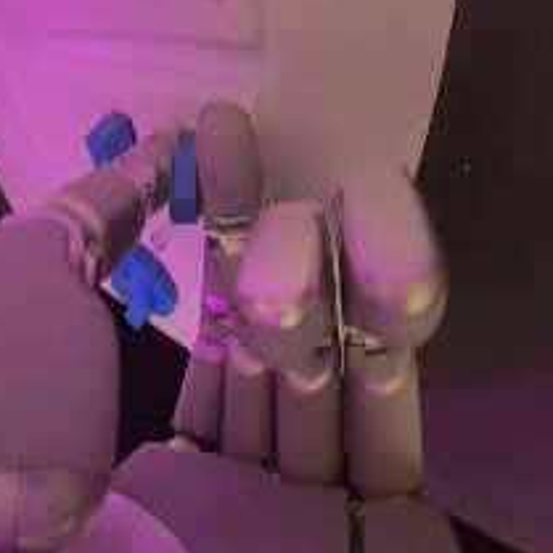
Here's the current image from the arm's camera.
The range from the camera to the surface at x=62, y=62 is 13.1 cm.
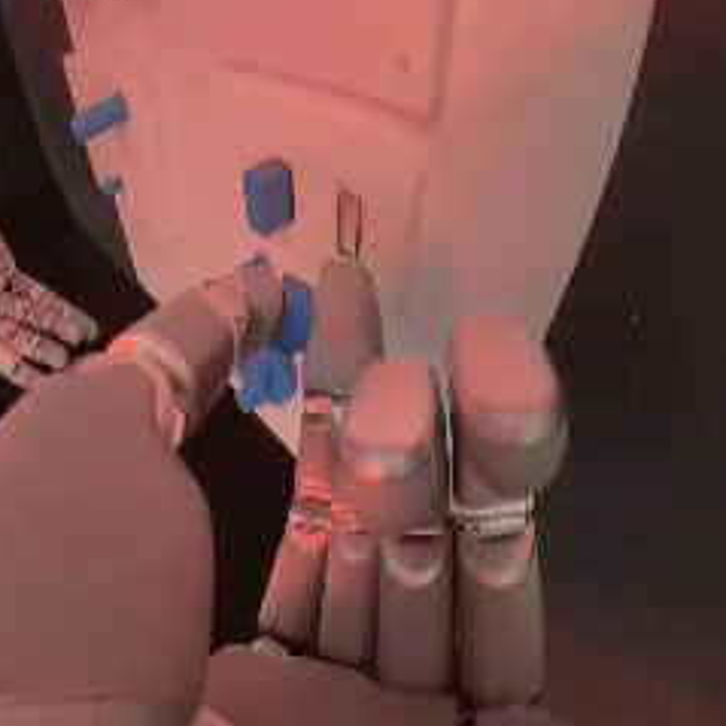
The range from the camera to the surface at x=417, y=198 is 14.2 cm.
